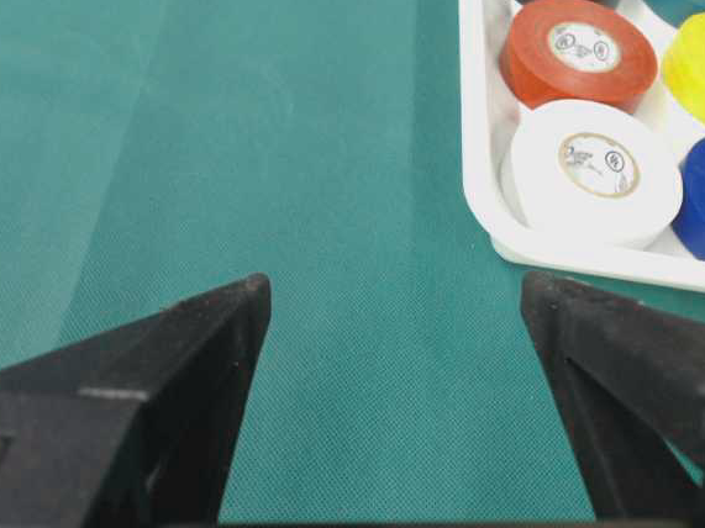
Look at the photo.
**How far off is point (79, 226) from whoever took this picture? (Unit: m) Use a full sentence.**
Point (79, 226) appears at a camera distance of 0.306 m.

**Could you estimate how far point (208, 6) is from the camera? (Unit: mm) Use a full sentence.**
The range from the camera to point (208, 6) is 387 mm.

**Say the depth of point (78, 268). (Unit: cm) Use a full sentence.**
Seen from the camera, point (78, 268) lies at a depth of 29.6 cm.

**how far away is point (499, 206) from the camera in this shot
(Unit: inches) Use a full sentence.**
From the lens, point (499, 206) is about 11.6 in away.

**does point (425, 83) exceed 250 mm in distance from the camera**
yes

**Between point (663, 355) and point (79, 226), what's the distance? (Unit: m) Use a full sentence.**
Between point (663, 355) and point (79, 226), the distance is 0.253 m.

